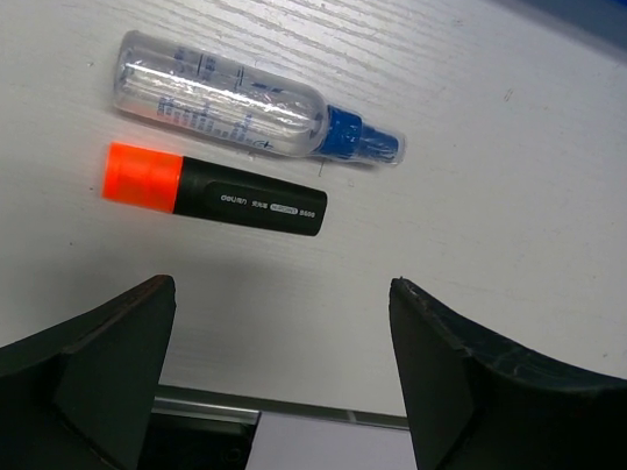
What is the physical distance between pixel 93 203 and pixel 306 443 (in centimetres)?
18.6

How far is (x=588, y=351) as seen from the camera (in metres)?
0.32

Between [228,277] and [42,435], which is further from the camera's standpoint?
[228,277]

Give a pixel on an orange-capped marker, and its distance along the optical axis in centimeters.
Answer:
(215, 194), 21.1 centimeters

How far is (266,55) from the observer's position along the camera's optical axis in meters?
0.21

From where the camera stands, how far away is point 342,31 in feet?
0.72

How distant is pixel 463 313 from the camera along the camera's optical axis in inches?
11.11

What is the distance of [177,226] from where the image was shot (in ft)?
0.74

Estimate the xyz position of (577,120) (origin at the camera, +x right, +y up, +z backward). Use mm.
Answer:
(150, 65, -264)

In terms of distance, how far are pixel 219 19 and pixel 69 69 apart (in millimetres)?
69

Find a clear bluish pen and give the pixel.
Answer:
[253, 109]

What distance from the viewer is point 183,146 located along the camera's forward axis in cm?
21.5

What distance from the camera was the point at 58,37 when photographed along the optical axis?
0.19m

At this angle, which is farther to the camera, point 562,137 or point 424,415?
point 562,137

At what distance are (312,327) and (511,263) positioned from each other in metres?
0.13

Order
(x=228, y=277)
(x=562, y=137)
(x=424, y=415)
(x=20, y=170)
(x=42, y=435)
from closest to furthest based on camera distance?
1. (x=42, y=435)
2. (x=424, y=415)
3. (x=20, y=170)
4. (x=228, y=277)
5. (x=562, y=137)

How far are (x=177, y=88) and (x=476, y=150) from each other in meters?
0.16

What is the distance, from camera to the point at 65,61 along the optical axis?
0.632ft

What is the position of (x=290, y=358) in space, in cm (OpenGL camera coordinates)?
(-1.3, -7.1, -26.1)
